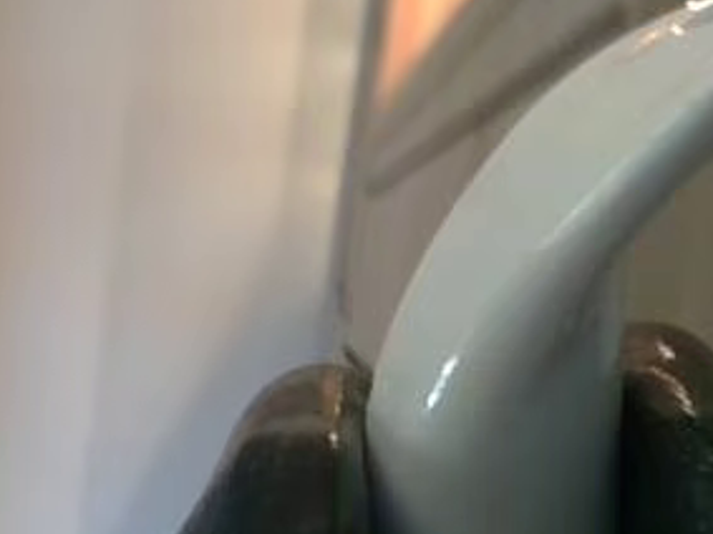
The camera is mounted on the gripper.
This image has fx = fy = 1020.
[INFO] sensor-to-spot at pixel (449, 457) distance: 0.071 metres
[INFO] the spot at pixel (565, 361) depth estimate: 0.073 metres
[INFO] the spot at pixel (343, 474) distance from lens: 0.066 metres
